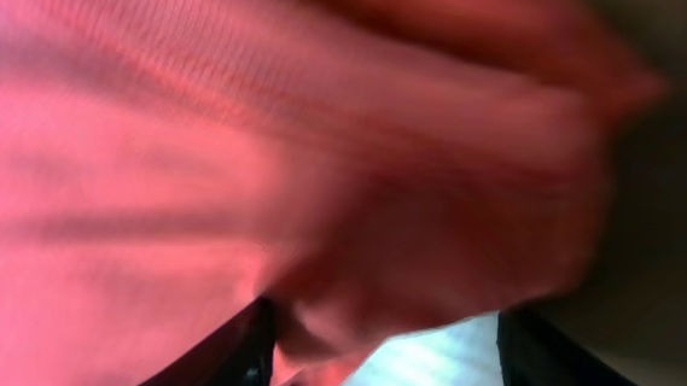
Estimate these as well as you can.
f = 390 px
Give the fingertip-relative position of the coral cloth located at (309, 139), gripper frame.
left: 1.9 centimeters; up: 4.0 centimeters; forward: 2.4 centimeters
